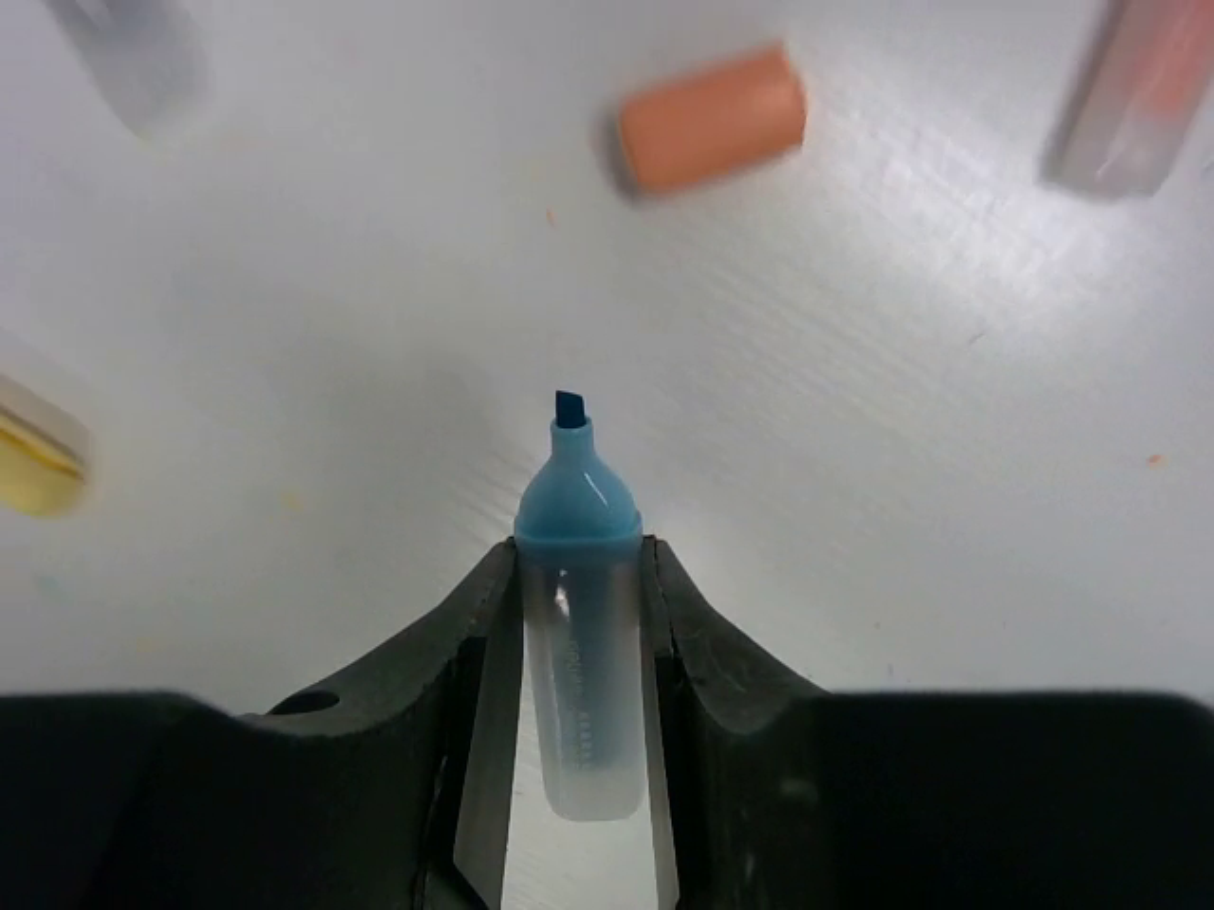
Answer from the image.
Tell me if the orange marker @ [697, 127] is wider than 9.3 mm. (Y/N)
Y
Which is the far one, the blue cap @ [575, 503] or the orange marker @ [697, 127]?
orange marker
Quick check: how far is the orange marker @ [697, 127] from the blue cap @ [575, 503]? Measure in millimetres.
94
How long would the orange marker @ [697, 127] be if I held it up to a ruler? Measure in millimetres.
41
